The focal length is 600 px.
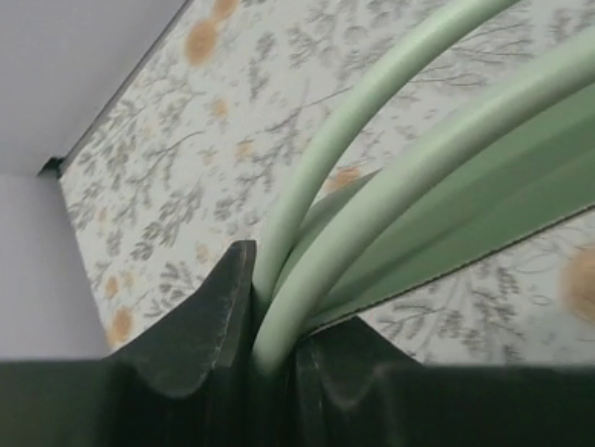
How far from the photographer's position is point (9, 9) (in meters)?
0.477

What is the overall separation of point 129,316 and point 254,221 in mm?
169

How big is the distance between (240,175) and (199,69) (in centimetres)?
10.7

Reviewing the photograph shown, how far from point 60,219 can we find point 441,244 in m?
0.612

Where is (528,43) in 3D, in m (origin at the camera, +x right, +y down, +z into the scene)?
(0.125, -0.097, 0.323)

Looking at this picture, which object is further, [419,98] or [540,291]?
[419,98]

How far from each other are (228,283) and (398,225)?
3.4 centimetres

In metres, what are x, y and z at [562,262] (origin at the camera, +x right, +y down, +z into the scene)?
(0.133, 0.019, 0.306)

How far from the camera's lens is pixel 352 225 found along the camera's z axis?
0.281 feet

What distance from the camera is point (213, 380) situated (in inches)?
2.70

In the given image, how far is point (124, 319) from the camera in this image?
0.535 metres

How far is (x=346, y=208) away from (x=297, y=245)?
21 mm

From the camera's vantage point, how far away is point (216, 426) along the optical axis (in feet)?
0.221

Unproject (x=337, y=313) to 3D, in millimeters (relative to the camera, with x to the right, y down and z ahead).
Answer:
(6, 13, 91)

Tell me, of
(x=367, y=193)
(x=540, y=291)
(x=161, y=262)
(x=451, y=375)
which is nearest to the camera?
(x=451, y=375)

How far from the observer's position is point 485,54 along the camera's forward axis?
1.108 feet

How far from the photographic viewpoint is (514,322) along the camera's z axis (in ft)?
1.049

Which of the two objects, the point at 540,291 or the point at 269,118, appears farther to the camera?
the point at 269,118

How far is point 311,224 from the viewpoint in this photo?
106mm

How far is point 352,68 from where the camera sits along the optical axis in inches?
15.57

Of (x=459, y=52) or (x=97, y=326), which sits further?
(x=97, y=326)

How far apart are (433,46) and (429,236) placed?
3.0 cm

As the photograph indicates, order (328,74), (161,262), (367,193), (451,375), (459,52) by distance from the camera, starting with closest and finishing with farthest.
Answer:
(451,375) < (367,193) < (459,52) < (328,74) < (161,262)
